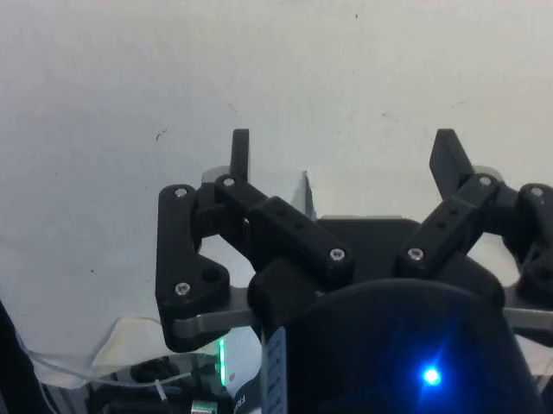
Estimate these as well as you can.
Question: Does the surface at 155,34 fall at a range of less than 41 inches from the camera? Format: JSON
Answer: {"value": true}

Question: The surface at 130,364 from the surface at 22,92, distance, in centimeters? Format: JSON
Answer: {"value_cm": 40.5}

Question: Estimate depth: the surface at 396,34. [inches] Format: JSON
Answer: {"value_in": 18.8}

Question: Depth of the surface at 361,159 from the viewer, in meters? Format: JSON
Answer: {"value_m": 0.560}

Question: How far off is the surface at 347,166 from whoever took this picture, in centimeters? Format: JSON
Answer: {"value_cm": 56.5}

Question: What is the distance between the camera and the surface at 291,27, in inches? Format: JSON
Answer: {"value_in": 18.4}

